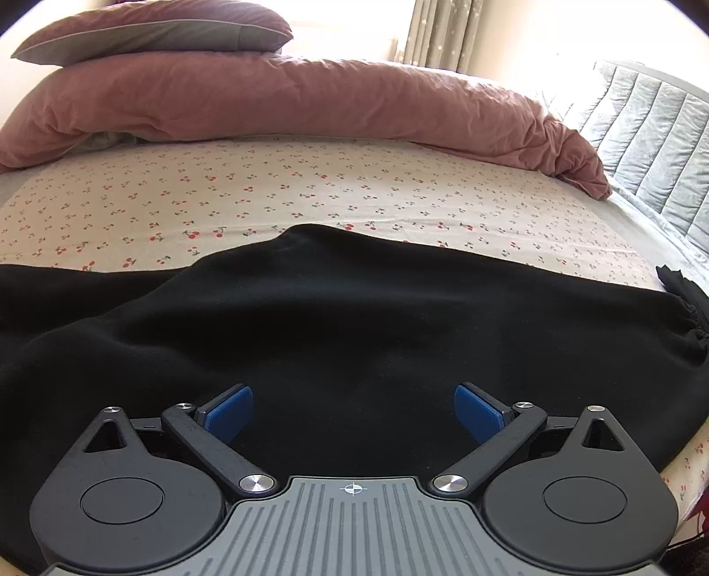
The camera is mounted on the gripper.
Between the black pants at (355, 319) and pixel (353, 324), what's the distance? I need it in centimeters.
approximately 0.5 cm
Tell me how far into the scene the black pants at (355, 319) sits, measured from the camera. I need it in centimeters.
approximately 23.3 cm
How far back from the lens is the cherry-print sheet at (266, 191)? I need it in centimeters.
approximately 39.0 cm
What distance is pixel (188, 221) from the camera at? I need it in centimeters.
approximately 30.9 cm
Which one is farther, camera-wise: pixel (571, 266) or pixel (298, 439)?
pixel (571, 266)
